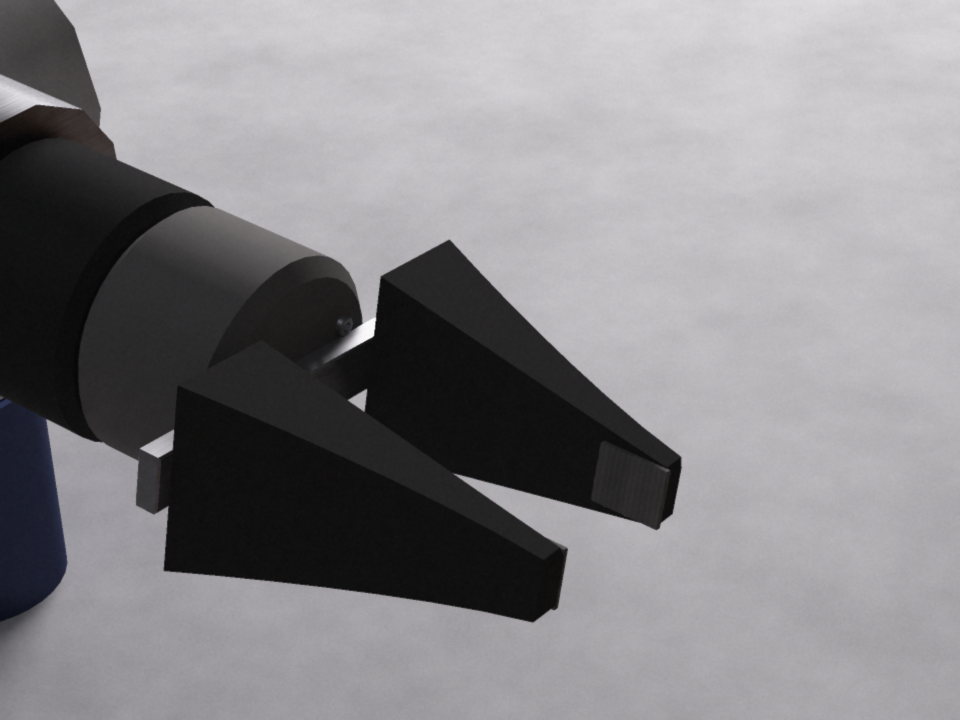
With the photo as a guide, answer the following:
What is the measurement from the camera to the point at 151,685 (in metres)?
0.809

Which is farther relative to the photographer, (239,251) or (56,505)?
(56,505)

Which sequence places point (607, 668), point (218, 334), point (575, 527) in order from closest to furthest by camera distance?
1. point (218, 334)
2. point (607, 668)
3. point (575, 527)

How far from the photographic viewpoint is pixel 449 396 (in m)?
0.552

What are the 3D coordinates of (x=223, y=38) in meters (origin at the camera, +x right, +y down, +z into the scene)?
(-0.135, -0.169, 1.279)

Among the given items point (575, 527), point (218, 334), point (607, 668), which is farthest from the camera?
point (575, 527)

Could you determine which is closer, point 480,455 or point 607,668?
point 480,455

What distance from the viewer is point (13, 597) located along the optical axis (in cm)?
84.1

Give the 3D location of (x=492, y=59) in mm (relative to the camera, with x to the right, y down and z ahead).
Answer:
(6, -153, 1242)

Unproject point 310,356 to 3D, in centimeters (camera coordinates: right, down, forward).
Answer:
(-3.8, -0.1, 54.7)

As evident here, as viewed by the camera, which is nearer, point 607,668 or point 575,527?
point 607,668

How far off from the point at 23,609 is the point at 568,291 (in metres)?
0.292

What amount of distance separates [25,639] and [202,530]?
1.118 feet

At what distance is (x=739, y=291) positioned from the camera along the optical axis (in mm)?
1025

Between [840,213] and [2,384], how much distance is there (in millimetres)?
591

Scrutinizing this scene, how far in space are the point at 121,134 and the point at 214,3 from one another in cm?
16.6

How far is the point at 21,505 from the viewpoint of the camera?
830 millimetres

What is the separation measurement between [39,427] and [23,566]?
1.94 inches

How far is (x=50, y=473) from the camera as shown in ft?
2.773

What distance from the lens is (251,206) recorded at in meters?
1.109

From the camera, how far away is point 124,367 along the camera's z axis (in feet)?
1.751

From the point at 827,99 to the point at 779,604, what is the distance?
414 millimetres

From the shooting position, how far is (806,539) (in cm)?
86.8
